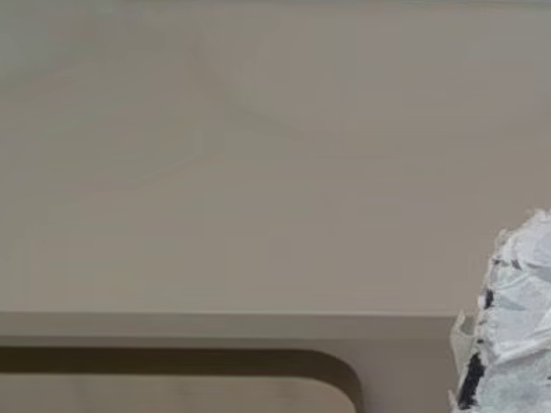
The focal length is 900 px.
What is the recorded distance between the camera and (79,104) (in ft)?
1.699

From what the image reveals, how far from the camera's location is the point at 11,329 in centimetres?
40.3

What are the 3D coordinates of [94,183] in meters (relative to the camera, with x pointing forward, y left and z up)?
(0.463, 0.081, 0.010)

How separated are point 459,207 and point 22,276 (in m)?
0.190

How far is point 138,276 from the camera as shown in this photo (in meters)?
0.403

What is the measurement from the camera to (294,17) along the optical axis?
569 mm

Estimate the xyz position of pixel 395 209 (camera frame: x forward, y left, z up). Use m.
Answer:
(0.418, -0.056, -0.001)

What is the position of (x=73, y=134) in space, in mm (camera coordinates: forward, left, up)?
(497, 96, 35)

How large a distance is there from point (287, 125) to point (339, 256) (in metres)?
0.108

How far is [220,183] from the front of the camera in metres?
0.451

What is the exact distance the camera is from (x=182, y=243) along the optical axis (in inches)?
16.45

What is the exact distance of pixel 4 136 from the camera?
502 mm

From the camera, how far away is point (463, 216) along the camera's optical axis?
0.408 metres

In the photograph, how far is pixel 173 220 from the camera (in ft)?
1.417
